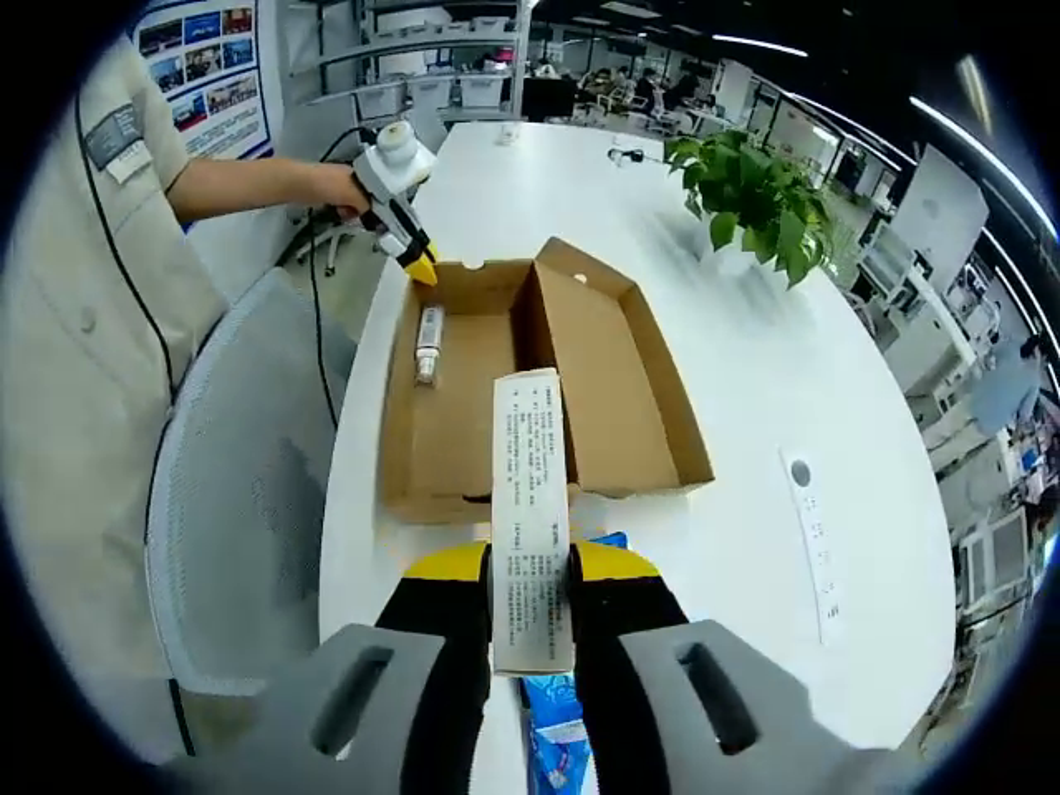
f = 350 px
For a 6 cm opening, is the white printed soft packet narrow enough?

Yep.

Quick one: depth of the white printed soft packet? Round it.

Around 12 cm.

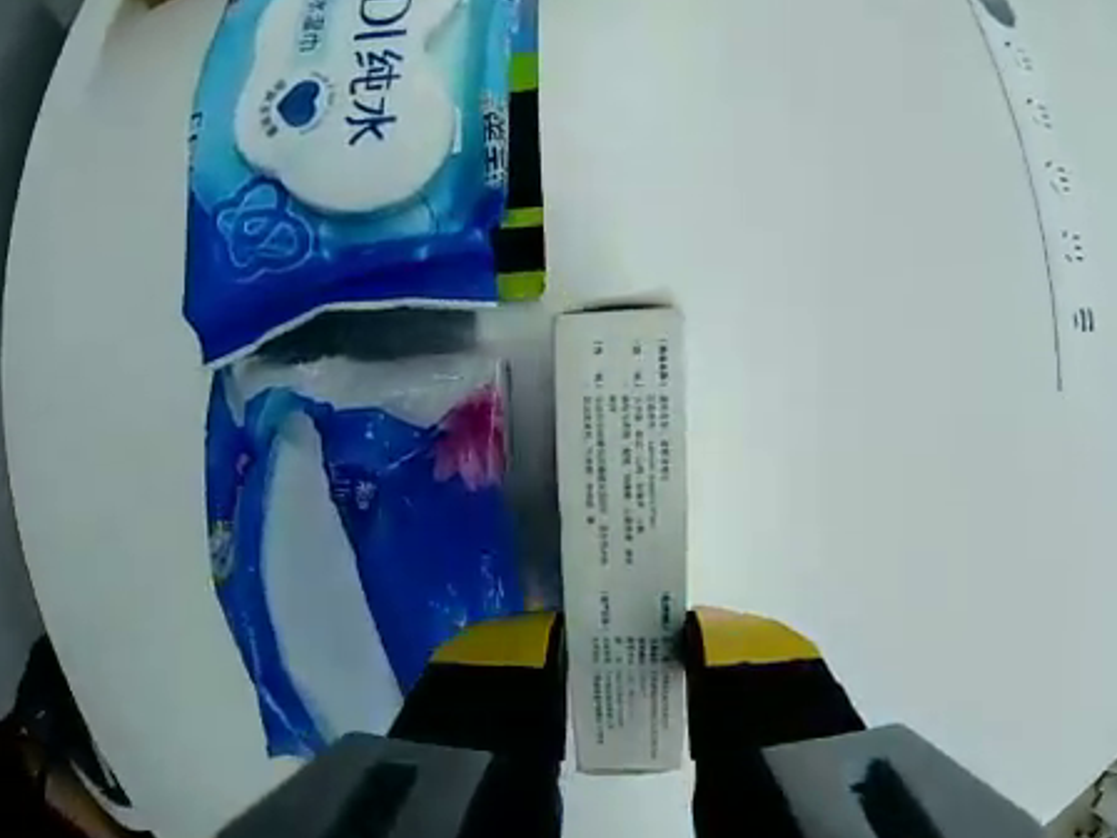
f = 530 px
Quick one: depth of the small carton? Round it.

Around 11 cm.

